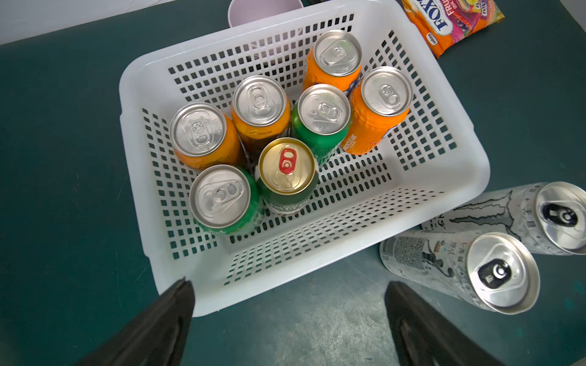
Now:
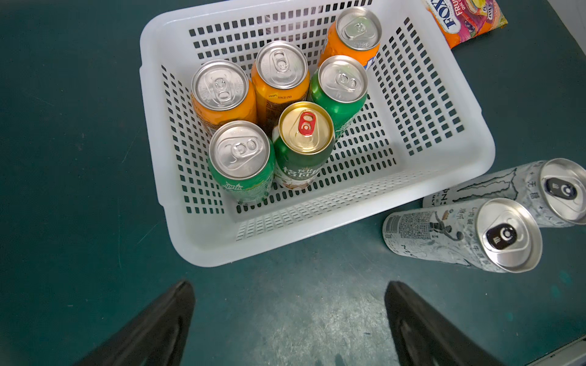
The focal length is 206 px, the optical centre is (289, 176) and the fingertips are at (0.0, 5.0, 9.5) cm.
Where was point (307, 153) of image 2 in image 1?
[288, 193]
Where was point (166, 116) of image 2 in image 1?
[149, 161]
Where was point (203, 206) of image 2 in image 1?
[192, 246]
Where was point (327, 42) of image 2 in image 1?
[307, 66]
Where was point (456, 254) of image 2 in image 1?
[449, 289]
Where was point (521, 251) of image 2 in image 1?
[517, 289]
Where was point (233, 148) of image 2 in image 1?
[214, 195]
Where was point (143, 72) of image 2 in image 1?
[124, 119]
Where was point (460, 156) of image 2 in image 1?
[454, 175]
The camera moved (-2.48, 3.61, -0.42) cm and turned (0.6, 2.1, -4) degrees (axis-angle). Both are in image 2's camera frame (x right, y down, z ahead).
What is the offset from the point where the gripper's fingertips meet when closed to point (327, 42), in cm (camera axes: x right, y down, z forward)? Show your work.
Match in image 1: (307, 66)
Lens distortion: small
Without the rotation = (307, 66) rotated by (-0.6, -2.1, 4) degrees = (307, 70)
Disparity in y = 70 − 42 = 28 px
Pixels from centre = 70 − 176 = -106 px
Depth = (focal length × move down − pixels from centre × move ahead) / disparity = (206 × 3.61 − (-106) × (-0.42)) / 28 = (743.66 − 44.52) / 28 = 699.14 / 28 = 25.0 cm
Right of the camera ≈ 4.5 cm
Down from the camera ≈ -15.3 cm
Offset = (right, down, depth) − fingertips = (4.5, -15.3, 25.0) − (0.0, 5.0, 9.5) = (4.5, -20.3, 15.5) cm
If I closed now, would that point be between the fingertips? no
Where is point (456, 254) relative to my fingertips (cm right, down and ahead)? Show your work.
Match in image 1: (449, 289)
Lens distortion: small
Without the rotation = (449, 289) rotated by (-0.6, -2.1, 4) degrees = (430, 299)
Disparity in y = 299 − 254 = 45 px
Pixels from centre = 299 − 176 = 123 px
Depth = (focal length × move down − pixels from centre × move ahead) / disparity = (206 × 3.61 − 123 × (-0.42)) / 45 = (743.66 − (-51.66)) / 45 = 795.32 / 45 = 17.7 cm
Right of the camera ≈ 14.4 cm
Down from the camera ≈ 6.3 cm
Offset = (right, down, depth) − fingertips = (14.4, 6.3, 17.7) − (0.0, 5.0, 9.5) = (14.4, 1.3, 8.2) cm
If I closed now, would that point be between the fingertips? no
